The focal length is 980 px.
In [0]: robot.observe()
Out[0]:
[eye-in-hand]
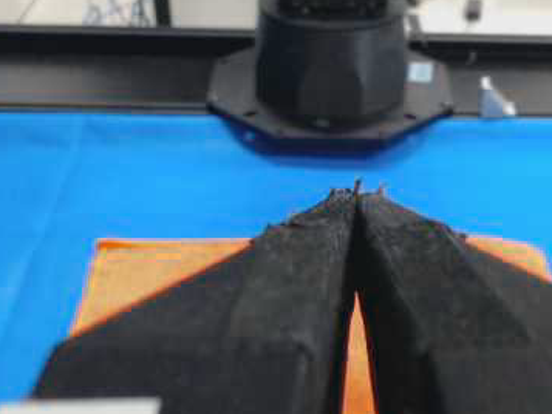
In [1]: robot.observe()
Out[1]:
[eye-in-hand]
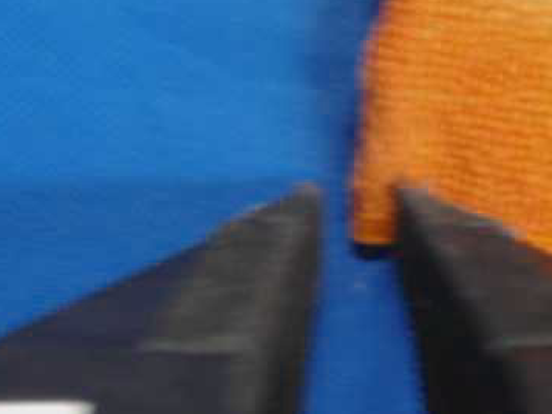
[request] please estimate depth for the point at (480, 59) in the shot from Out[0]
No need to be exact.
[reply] 0.95 m.
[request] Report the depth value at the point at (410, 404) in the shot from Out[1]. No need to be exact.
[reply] 0.16 m.
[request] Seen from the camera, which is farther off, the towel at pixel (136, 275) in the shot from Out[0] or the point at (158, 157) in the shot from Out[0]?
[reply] The point at (158, 157) in the shot from Out[0].
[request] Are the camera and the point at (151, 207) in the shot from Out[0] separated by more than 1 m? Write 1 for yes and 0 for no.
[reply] 0
